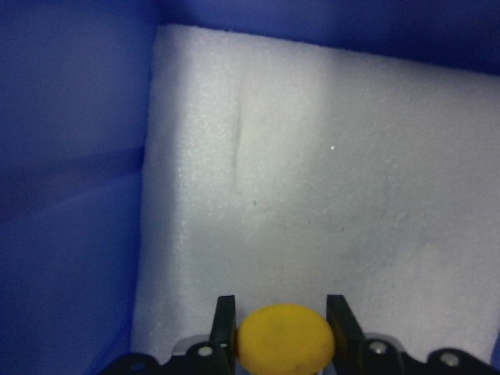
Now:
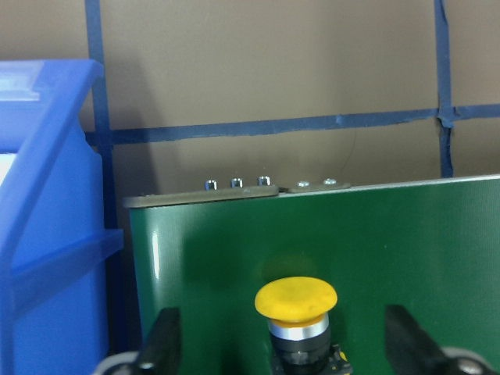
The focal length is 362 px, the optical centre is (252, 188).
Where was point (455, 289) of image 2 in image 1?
out of view
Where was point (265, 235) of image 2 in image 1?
out of view
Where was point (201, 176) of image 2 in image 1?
out of view
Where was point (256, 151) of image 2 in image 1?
out of view
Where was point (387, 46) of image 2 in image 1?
out of view
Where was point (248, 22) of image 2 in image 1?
out of view
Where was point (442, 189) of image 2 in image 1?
out of view
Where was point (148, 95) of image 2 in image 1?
out of view
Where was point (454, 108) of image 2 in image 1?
out of view
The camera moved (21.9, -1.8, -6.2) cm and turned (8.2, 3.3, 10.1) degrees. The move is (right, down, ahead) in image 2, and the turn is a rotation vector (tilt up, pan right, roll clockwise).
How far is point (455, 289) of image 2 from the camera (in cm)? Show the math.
In image 1: out of view, so can't triangulate
Depth by eye ~ 19.7 cm
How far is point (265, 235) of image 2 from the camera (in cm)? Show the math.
In image 1: out of view, so can't triangulate
Depth by eye ~ 18.9 cm
